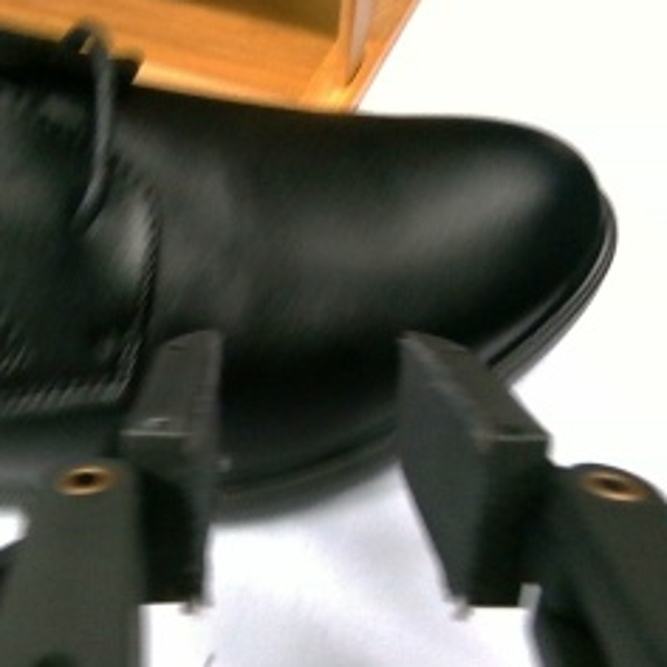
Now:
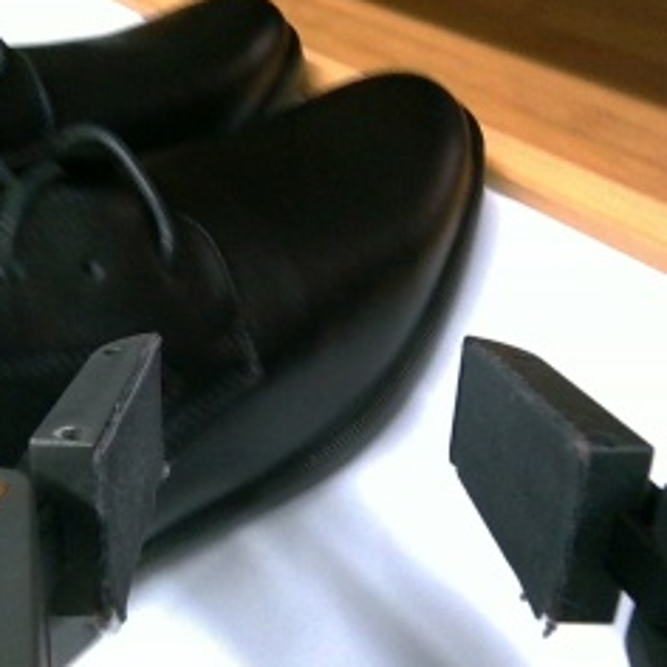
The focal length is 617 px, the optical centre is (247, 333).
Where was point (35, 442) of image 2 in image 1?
on the gripper
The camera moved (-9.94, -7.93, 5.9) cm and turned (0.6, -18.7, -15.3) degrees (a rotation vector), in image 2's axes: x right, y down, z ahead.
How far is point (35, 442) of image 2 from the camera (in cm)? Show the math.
Match in image 1: it moves with the camera, so can't triangulate
Depth ≈ 6.8 cm
